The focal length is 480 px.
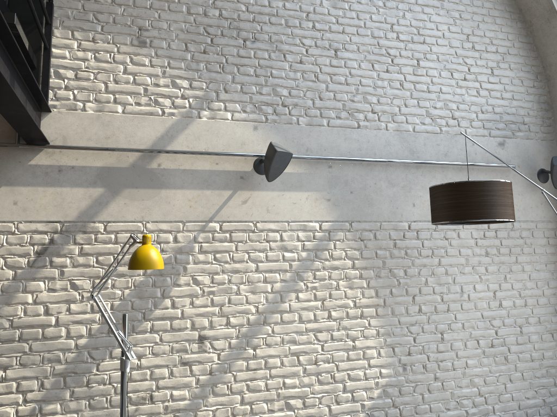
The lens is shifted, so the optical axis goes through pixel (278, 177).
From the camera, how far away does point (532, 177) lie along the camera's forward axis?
4575 millimetres

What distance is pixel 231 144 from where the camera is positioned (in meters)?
3.73

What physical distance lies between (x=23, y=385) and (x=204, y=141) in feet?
6.62

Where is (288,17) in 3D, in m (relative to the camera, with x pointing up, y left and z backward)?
(1.35, -0.08, -4.06)

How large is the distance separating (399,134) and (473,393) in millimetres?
2266

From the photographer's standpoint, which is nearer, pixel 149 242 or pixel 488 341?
pixel 149 242

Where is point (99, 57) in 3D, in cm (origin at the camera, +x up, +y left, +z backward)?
(88, 131, -353)

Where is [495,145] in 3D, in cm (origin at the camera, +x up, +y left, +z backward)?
(29, -203, -450)

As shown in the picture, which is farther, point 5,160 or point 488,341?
point 488,341

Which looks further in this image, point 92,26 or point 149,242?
point 92,26

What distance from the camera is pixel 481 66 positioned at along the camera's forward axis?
4608 mm

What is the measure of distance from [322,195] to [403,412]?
184cm

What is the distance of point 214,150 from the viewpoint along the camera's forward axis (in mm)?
3681

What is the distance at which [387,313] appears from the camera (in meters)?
3.91

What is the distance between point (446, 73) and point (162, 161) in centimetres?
271

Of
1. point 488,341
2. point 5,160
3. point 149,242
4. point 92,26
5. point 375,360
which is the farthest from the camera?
point 488,341

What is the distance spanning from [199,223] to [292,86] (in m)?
1.35

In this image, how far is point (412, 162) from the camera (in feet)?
13.6

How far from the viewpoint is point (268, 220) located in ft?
12.2

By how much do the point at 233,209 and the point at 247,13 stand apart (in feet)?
5.34

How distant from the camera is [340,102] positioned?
4.08 metres

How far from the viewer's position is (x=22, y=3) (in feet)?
10.9

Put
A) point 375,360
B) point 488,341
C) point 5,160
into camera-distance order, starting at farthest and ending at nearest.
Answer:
point 488,341 → point 375,360 → point 5,160
